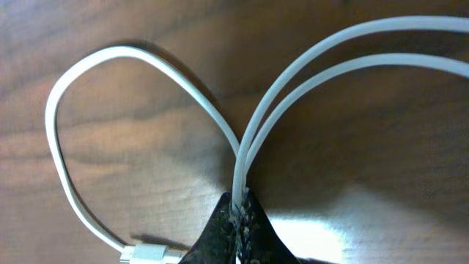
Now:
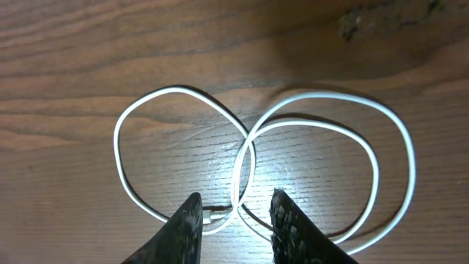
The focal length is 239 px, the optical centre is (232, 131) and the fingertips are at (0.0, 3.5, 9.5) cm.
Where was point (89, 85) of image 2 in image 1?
[0, 120]
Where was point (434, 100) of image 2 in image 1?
out of view
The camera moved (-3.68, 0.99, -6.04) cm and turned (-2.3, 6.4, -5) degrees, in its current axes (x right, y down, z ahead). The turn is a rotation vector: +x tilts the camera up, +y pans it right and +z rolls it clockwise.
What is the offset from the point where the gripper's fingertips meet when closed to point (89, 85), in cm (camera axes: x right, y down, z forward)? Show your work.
Same point in image 1: (0, 120)
Lens distortion: small
Without the rotation = (0, 120) rotated by (2.3, -6.4, 5) degrees = (-57, 84)
Parallax in x = -57 - 89 = -146 px
Pixels from centre = -57 - 232 = -289 px
Depth = (focal length * move right - pixels from centre * move ahead) / parallax = (239 * (-3.68) - (-289) * (-6.04)) / (-146) = (-879.52 - 1745.56) / (-146) = -2625.08 / (-146) = 18.0 cm
Right of the camera = (x - centre x) * depth / focal length = (89 - 232) * 18.0 / 239 = -10.8 cm
Down from the camera = (y - centre y) * depth / focal length = (85 - 131) * 18.0 / 239 = -3.5 cm
From the fingertips = (right, down, depth) - fingertips = (-10.8, -3.5, 18.0) - (0.0, 3.5, 9.5) = (-10.8, -7.0, 8.5) cm
Is that point where the fingertips would close? no
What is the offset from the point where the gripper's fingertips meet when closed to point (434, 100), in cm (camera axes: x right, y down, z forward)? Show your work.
Same point in image 1: out of view, so can't triangulate
Depth by eye ≈ 13.1 cm
Right of the camera = (x - centre x) * depth / focal length = (434 - 232) * 13.1 / 239 = 11.1 cm
Down from the camera = (y - centre y) * depth / focal length = (100 - 131) * 13.1 / 239 = -1.7 cm
From the fingertips = (right, down, depth) - fingertips = (11.1, -1.7, 13.1) - (0.0, 3.5, 9.5) = (11.1, -5.2, 3.6) cm
Is that point where the fingertips would close? no
